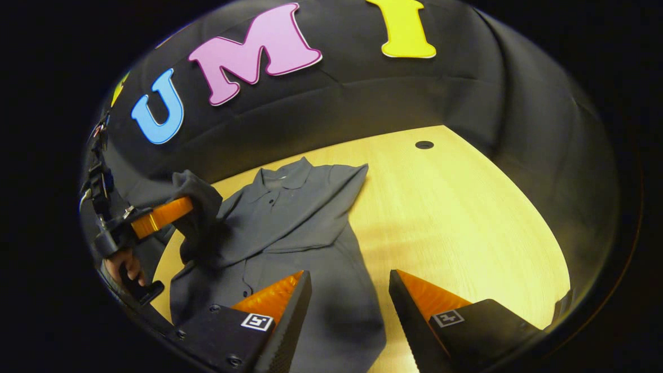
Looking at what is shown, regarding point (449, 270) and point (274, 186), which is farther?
point (274, 186)

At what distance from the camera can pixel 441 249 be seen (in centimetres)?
20.1

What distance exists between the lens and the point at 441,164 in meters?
0.344

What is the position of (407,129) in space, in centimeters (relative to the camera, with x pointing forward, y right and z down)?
(53.6, 25.0, -21.9)

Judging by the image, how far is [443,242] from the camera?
0.207 metres

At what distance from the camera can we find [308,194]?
0.401 metres

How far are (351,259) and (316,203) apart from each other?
0.135m

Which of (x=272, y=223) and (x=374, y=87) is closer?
(x=272, y=223)

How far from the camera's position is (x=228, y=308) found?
64mm

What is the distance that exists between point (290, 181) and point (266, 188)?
9.0 cm

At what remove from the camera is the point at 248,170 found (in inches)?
26.48

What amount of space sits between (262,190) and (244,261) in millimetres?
260

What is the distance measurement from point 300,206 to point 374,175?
6.97 inches

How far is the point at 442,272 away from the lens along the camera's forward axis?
0.570ft

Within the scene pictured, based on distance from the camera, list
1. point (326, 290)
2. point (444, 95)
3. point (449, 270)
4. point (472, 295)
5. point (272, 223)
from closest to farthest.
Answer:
point (472, 295) < point (449, 270) < point (326, 290) < point (272, 223) < point (444, 95)

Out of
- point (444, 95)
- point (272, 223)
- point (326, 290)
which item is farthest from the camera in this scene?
point (444, 95)

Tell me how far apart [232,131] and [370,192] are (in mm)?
495

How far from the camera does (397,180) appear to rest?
0.350 metres

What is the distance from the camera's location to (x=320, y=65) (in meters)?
0.366

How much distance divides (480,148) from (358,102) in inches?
18.65

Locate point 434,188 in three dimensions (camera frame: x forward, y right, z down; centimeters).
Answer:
(29.7, 19.1, 0.1)

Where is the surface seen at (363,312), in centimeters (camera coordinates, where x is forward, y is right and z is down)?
(16.6, 3.7, 17.4)

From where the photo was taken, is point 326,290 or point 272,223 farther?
point 272,223
